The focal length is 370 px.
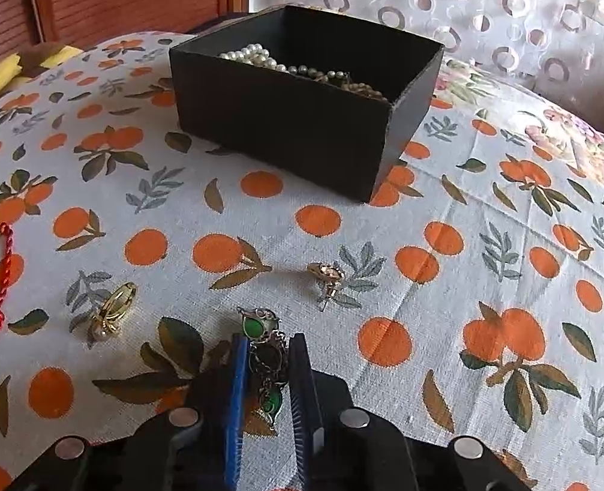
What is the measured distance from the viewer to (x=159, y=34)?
13.89 inches

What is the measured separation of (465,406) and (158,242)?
14.6 cm

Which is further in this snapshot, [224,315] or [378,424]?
[224,315]

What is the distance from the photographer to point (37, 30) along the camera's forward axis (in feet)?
1.969

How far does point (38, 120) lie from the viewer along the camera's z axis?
0.230 metres

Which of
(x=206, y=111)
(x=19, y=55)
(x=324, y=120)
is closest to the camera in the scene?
(x=324, y=120)

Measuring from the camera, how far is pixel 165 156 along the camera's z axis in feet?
0.652

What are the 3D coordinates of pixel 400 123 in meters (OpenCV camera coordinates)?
(0.048, -0.058, 0.166)

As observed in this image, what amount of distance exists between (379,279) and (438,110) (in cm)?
17.4

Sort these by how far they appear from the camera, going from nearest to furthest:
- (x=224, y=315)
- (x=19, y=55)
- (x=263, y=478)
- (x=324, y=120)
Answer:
(x=263, y=478) → (x=224, y=315) → (x=324, y=120) → (x=19, y=55)

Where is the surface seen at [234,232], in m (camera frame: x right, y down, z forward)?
(-0.030, -0.006, 0.165)

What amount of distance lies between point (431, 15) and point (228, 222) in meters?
2.018

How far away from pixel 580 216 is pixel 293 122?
0.200 meters

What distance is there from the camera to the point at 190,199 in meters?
0.177

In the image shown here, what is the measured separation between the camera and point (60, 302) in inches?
5.23

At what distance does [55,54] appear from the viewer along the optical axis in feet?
1.491

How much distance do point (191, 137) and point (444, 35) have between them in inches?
77.85

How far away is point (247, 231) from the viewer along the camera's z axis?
0.544ft

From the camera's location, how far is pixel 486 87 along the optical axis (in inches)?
38.77

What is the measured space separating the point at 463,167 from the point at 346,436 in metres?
0.191

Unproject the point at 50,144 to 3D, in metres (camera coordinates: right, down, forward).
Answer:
(-0.173, -0.073, 0.207)

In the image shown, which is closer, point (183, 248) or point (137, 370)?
point (137, 370)

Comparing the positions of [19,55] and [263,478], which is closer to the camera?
[263,478]
